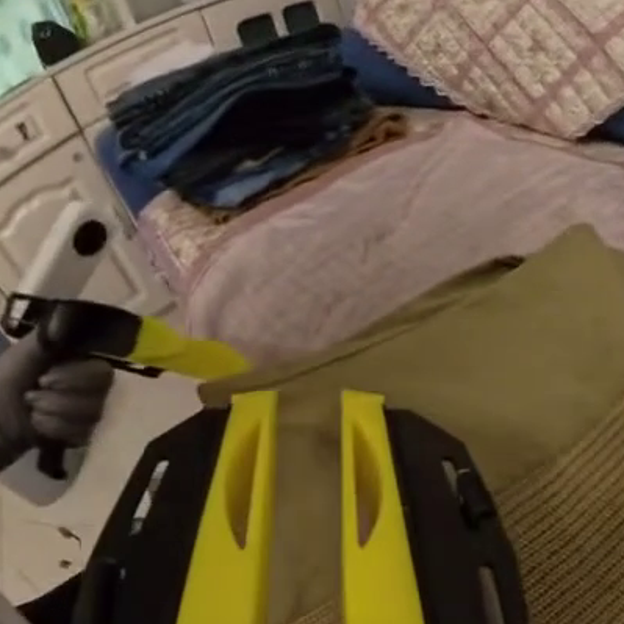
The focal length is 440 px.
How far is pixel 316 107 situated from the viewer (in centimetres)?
82.2

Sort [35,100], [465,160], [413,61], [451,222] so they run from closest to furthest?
[451,222]
[465,160]
[413,61]
[35,100]

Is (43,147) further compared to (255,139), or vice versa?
(43,147)

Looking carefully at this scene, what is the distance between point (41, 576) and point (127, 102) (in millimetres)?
1292

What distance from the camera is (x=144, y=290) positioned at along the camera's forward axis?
1.709 metres

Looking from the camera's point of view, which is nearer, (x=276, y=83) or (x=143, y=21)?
(x=276, y=83)

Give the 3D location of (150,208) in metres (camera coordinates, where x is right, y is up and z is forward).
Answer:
(-0.416, 0.279, 1.108)

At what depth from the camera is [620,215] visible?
1.584ft

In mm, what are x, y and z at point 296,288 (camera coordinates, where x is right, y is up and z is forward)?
(-20, 30, 559)

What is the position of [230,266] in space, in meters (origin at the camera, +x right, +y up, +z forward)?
(-0.123, 0.071, 0.667)

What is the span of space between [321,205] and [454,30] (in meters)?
0.504

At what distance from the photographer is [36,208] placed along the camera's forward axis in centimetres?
136.2

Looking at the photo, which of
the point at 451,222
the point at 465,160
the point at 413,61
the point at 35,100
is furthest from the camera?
the point at 35,100

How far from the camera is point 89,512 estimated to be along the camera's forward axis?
1180 millimetres

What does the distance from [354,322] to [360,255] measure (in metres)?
0.128

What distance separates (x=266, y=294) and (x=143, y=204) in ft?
2.463

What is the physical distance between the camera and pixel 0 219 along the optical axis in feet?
4.270

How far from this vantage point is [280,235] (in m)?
0.677

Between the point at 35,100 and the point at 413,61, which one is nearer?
the point at 413,61

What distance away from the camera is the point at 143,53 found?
1.315 metres

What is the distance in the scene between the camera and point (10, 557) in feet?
3.622

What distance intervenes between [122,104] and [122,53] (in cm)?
76.6

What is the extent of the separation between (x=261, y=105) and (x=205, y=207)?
22.1 cm
